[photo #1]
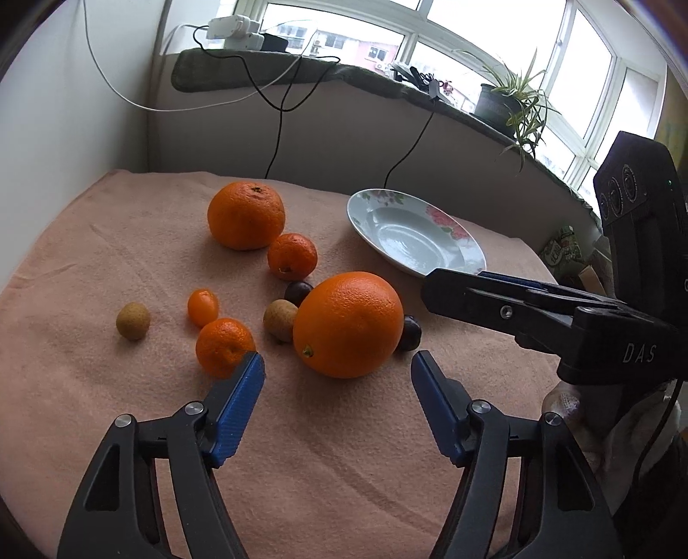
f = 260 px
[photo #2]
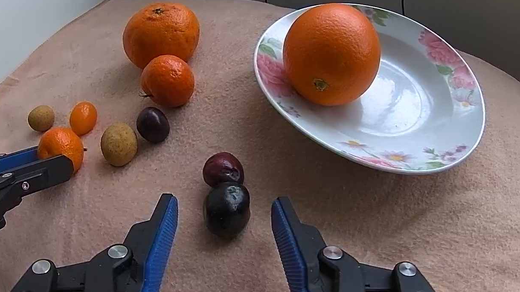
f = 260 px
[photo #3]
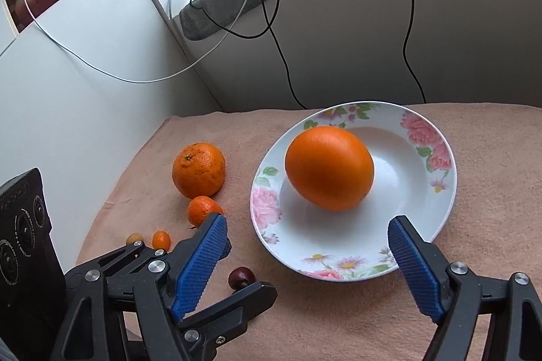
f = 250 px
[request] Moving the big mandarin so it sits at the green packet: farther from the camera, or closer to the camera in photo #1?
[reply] farther
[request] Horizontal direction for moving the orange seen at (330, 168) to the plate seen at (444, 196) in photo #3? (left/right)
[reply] right
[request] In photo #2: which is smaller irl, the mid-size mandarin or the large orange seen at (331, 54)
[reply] the mid-size mandarin
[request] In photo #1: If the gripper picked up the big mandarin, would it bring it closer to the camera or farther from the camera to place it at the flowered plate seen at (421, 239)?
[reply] farther
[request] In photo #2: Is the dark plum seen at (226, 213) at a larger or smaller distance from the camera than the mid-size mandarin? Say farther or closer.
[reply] closer
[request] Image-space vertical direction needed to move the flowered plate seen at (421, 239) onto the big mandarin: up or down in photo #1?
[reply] down
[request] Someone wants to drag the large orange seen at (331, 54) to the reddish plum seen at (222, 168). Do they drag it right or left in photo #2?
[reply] left
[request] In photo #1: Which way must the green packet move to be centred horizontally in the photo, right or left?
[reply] left
